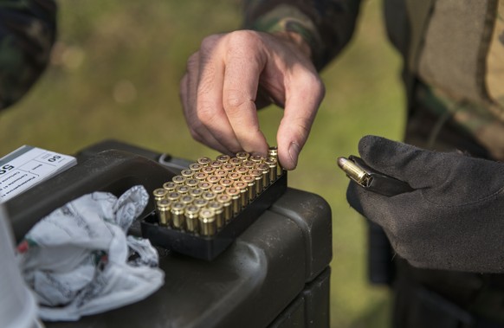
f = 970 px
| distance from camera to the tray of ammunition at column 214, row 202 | 0.60 meters |
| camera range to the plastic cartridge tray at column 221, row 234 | 0.59 meters |
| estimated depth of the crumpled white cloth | 0.56 meters |
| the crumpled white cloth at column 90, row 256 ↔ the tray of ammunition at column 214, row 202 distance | 0.08 meters |
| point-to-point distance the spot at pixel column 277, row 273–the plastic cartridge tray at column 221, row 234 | 0.04 meters |
